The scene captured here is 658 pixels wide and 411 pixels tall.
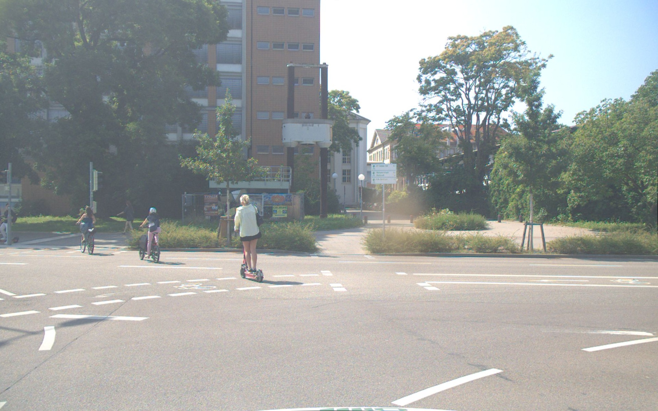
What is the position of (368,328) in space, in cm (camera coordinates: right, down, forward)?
(45, 159, 729)

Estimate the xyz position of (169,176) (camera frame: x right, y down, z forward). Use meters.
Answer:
(-10.08, -1.50, 33.84)

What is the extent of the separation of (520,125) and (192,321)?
16.8 meters

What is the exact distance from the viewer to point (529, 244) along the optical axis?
23563 mm

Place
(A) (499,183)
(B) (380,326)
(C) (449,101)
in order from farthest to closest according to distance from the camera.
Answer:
(C) (449,101)
(A) (499,183)
(B) (380,326)

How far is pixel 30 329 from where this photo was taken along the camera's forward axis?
7.26m

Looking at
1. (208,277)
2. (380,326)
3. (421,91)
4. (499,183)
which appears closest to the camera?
(380,326)

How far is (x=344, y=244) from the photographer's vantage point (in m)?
24.0

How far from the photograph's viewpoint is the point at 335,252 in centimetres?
2162

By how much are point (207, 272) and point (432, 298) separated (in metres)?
6.60

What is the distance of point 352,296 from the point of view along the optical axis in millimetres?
10260

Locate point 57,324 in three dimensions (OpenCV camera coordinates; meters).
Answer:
(-3.85, 1.62, 7.70)

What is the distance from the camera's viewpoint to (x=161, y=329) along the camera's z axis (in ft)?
24.0

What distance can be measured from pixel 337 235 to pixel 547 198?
58.1 ft

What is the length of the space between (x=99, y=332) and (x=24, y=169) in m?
28.3

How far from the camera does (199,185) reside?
41100 mm

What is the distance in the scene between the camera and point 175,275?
13671 mm

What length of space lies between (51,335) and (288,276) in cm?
719

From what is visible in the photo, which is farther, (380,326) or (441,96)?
(441,96)

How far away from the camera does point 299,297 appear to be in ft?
33.3

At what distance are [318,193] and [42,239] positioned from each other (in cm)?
2136

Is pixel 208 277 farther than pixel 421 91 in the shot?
No

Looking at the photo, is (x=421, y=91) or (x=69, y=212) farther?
(x=421, y=91)
